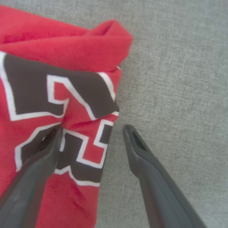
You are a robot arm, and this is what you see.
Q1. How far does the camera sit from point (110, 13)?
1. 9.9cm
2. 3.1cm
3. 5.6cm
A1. 1. 9.9cm

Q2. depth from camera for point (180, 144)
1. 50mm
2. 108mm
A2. 2. 108mm

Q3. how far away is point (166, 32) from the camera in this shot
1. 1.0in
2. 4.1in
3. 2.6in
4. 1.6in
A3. 2. 4.1in

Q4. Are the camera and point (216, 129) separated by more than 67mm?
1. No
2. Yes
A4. 2. Yes

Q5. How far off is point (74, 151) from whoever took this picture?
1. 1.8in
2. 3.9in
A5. 2. 3.9in

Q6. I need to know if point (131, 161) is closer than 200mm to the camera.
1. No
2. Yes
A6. 2. Yes

